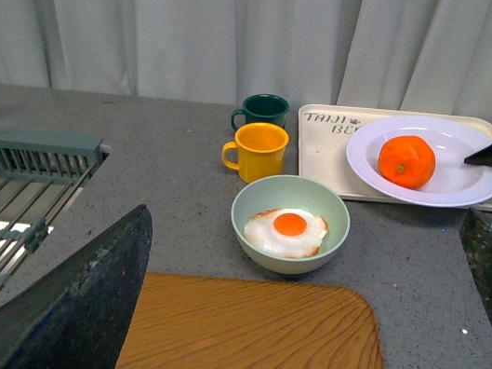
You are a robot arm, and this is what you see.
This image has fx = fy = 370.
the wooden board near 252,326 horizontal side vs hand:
left
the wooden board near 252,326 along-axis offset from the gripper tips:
14.2 centimeters
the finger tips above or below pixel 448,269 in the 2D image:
above
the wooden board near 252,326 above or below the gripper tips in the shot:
below
